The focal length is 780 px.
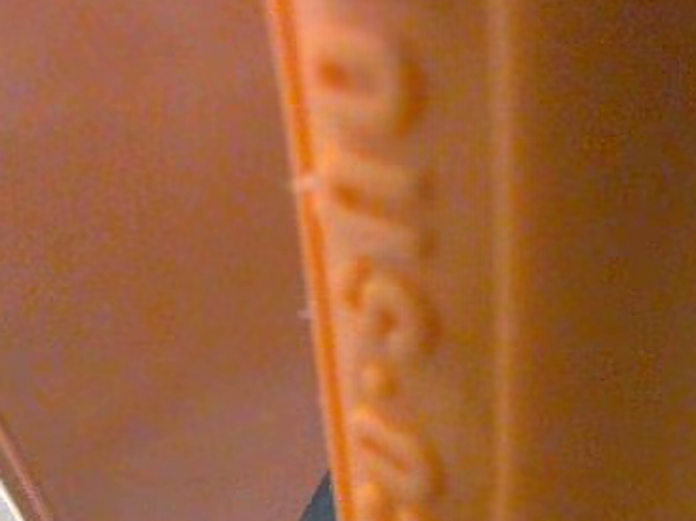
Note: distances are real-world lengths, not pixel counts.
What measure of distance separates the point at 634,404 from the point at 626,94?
21 mm

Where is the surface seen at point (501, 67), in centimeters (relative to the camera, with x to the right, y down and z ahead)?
(0.9, -1.1, 4.6)

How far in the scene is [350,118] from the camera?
5.3 centimetres

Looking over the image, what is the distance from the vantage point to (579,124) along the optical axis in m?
0.045

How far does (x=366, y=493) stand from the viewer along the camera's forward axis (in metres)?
0.064

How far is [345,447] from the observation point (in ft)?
0.211

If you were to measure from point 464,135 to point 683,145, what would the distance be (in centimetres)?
1.3

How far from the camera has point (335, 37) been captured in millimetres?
51

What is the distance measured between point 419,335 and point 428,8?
22 millimetres

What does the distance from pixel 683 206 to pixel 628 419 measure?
0.015 m

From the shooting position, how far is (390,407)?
5.9cm

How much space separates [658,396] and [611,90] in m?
0.021

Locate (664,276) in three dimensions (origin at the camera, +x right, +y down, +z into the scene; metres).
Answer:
(0.020, 0.001, 0.047)

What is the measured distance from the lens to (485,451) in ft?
0.182

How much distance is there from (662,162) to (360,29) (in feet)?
0.067

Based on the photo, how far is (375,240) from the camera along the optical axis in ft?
0.180

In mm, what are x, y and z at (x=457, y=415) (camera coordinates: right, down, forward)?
(8, 11, 56)

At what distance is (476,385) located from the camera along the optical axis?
0.177 feet
